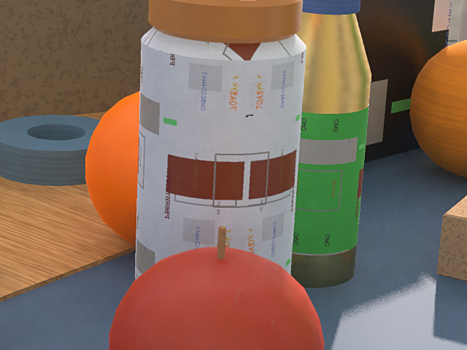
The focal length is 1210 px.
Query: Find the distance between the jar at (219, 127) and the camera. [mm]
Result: 423
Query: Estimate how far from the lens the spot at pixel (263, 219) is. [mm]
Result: 439
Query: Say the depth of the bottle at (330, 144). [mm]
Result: 506
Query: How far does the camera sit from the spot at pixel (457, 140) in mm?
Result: 654
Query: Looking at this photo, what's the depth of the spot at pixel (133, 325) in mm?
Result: 370
